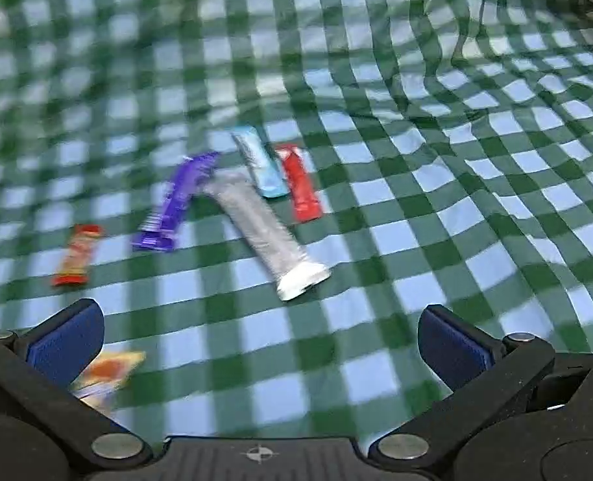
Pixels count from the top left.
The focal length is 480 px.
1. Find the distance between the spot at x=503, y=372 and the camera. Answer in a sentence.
The depth of the spot at x=503, y=372 is 3.1 in.
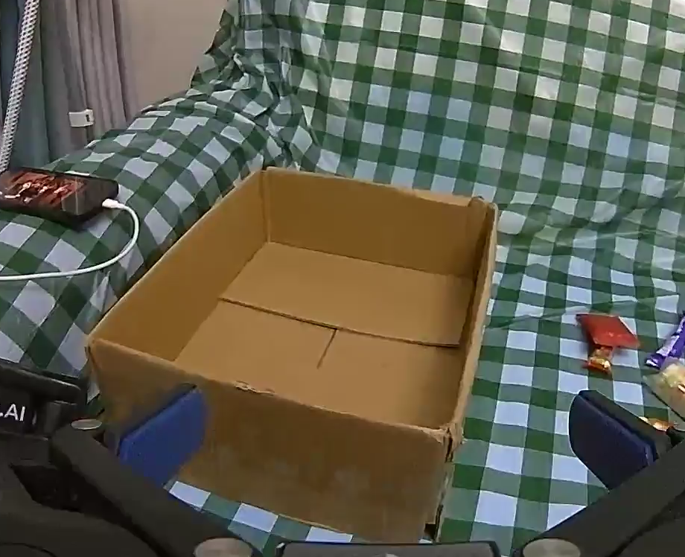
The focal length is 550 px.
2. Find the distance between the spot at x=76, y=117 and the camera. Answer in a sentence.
The depth of the spot at x=76, y=117 is 36.0 in.
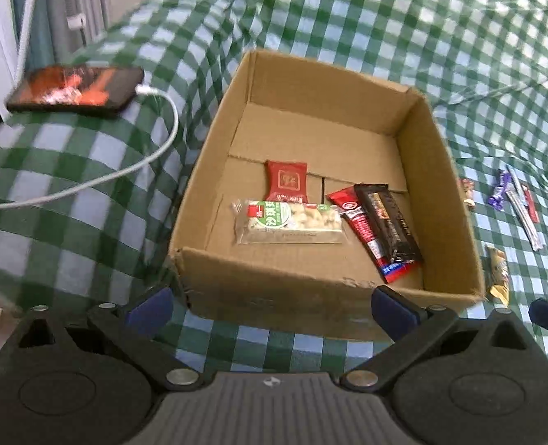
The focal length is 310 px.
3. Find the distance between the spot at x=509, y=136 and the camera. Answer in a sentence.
The depth of the spot at x=509, y=136 is 23.0 in.
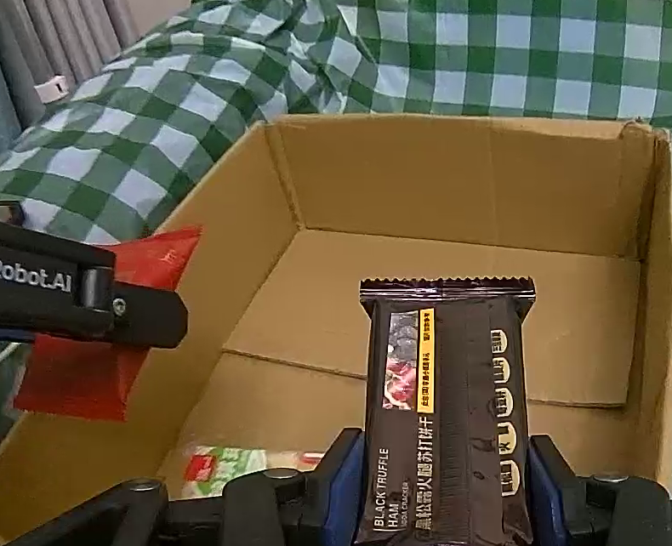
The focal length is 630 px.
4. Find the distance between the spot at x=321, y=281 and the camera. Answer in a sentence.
The depth of the spot at x=321, y=281 is 17.9 in.
